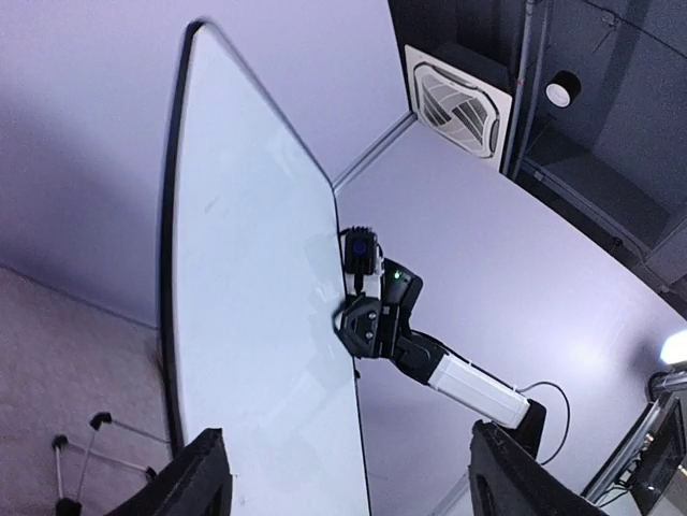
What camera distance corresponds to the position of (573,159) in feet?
9.396

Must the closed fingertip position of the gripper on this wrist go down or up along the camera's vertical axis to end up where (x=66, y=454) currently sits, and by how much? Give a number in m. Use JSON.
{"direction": "down", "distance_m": 0.178}

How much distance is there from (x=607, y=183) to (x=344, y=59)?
9.820ft

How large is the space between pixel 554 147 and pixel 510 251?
8.859 feet

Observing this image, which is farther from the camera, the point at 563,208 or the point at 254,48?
the point at 563,208

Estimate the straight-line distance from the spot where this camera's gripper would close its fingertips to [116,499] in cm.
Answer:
42.9

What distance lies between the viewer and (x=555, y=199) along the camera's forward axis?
301.3 cm

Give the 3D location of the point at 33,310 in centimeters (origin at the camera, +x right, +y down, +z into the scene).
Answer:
(-49.8, 8.2, 46.2)

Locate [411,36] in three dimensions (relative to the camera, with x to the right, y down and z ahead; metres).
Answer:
(0.550, -1.824, 2.716)

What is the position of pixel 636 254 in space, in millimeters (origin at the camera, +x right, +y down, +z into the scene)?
(2474, -39, 2563)

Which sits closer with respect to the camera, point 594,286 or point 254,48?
point 254,48

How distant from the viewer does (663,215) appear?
246.5 cm

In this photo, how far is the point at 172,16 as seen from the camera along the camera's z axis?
1.530ft

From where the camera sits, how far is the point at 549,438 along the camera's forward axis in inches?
27.97

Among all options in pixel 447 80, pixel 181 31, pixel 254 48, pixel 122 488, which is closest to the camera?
pixel 122 488

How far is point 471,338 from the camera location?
0.846 metres

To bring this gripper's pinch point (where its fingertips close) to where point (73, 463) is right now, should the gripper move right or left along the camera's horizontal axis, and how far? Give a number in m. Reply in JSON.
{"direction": "left", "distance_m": 0.317}

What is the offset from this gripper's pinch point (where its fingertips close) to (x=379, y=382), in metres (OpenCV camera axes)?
(0.081, 0.239, 0.767)

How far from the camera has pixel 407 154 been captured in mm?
1076

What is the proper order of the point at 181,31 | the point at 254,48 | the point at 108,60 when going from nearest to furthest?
the point at 108,60 < the point at 181,31 < the point at 254,48

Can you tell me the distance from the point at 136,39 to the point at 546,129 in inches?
137.49

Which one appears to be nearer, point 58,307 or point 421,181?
point 58,307

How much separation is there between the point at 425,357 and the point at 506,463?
0.424 metres

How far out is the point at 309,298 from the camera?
316 millimetres

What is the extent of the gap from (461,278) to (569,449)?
499 millimetres

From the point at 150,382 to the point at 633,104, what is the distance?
320.0cm

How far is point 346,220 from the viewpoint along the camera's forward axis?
104.5cm
